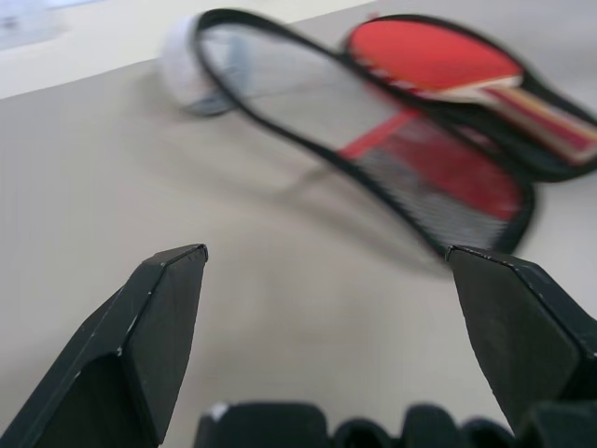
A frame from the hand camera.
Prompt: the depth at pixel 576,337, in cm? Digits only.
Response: 6.0

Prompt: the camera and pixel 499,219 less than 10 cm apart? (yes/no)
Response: no

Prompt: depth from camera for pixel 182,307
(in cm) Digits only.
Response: 8.3

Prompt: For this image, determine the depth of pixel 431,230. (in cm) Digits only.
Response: 17.6

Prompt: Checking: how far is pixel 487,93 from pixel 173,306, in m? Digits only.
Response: 0.261

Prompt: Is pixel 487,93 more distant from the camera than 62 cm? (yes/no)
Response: no

